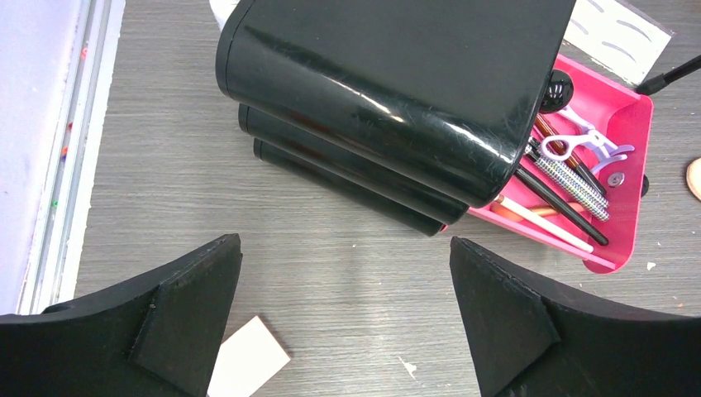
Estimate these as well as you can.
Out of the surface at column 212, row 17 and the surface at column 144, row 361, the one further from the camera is the surface at column 212, row 17.
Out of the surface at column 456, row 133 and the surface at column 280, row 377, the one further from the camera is the surface at column 280, row 377.
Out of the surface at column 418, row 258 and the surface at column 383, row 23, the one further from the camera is the surface at column 418, row 258.
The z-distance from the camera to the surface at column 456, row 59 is 8.2 in.
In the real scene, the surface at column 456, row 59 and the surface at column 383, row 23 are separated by 1.9 in, point to point.
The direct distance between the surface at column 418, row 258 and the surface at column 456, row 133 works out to 7.6 in.
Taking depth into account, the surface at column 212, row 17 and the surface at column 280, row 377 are 16.0 in apart.
